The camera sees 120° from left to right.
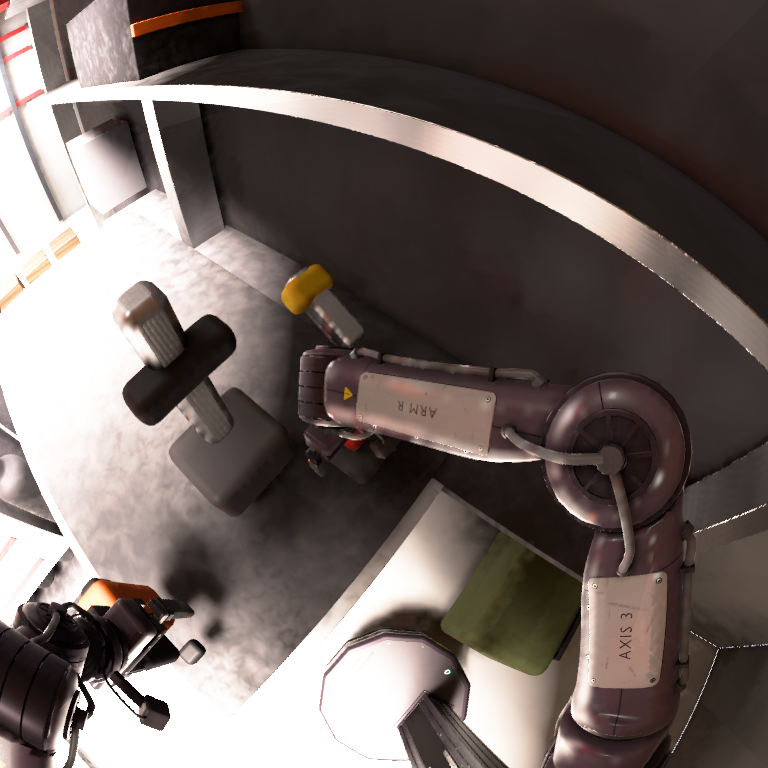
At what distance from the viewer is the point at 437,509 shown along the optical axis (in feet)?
5.03

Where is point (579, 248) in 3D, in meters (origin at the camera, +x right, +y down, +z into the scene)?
(0.318, -0.220, 0.512)

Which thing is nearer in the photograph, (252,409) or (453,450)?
(453,450)

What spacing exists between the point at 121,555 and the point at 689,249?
38.25 inches

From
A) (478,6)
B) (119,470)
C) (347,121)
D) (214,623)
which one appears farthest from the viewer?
(119,470)

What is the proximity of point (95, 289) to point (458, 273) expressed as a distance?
3.790 ft

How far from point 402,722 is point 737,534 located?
1111 millimetres

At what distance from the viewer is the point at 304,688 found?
108.1cm

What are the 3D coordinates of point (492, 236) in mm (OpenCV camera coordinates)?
(195, -265, 605)

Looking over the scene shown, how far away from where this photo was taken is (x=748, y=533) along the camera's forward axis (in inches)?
16.00

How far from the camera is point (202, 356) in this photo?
315 mm

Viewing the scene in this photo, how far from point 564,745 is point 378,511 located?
1.813 ft

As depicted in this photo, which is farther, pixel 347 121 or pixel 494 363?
pixel 494 363

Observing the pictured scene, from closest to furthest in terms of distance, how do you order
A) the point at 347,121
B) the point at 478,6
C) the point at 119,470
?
the point at 347,121 → the point at 478,6 → the point at 119,470

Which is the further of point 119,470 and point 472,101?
point 119,470

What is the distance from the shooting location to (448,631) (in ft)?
3.69

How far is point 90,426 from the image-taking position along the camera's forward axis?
70.7cm

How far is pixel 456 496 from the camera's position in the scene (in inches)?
28.64

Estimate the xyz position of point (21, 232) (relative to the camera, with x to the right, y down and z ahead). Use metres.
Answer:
(-3.709, -1.550, 2.201)

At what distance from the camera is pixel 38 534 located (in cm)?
65.6

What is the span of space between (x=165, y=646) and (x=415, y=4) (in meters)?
1.04

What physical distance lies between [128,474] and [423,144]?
0.83 meters

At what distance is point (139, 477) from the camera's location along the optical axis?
2.180 feet
